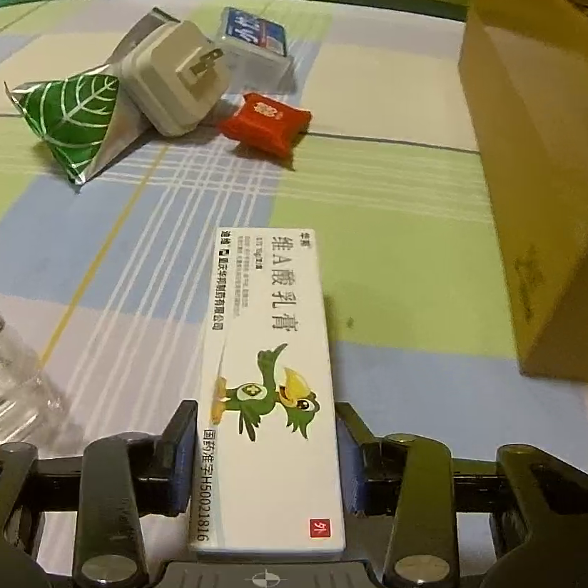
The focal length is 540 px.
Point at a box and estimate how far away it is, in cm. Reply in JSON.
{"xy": [267, 484], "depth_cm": 11.5}
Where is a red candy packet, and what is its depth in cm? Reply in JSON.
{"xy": [264, 123], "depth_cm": 30.8}
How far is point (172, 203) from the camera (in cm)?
27.8
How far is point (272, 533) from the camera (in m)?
0.106
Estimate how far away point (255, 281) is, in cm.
16.2
